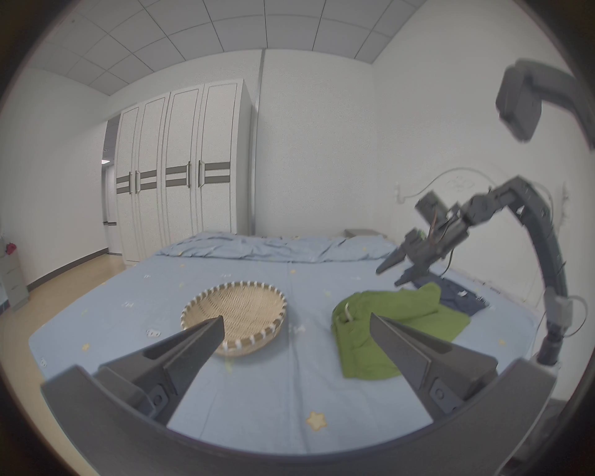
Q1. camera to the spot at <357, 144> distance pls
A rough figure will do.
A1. ~1.79 m

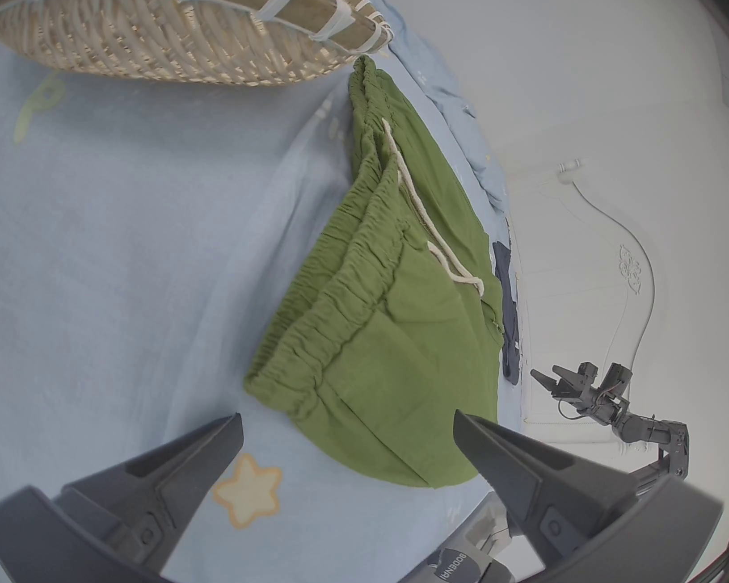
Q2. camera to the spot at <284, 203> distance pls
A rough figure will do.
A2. ~0.12 m

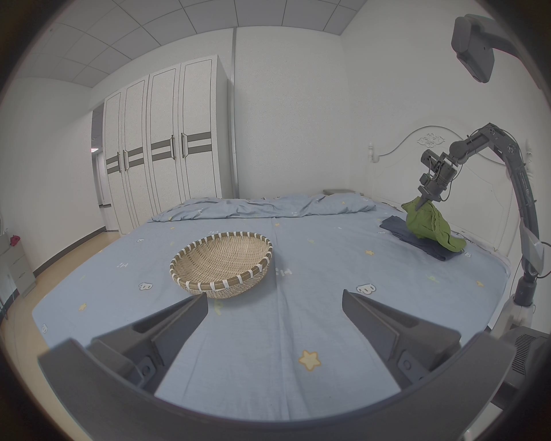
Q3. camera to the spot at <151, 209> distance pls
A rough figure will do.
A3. ~1.36 m

